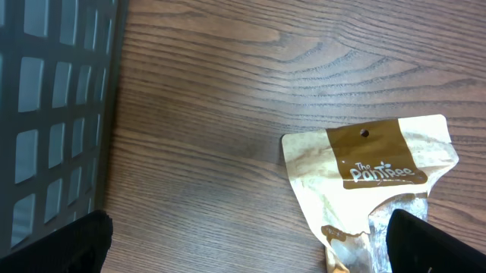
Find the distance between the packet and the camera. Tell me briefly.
It's 0.214 m away.

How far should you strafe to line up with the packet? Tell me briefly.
I'd say 0.108 m right.

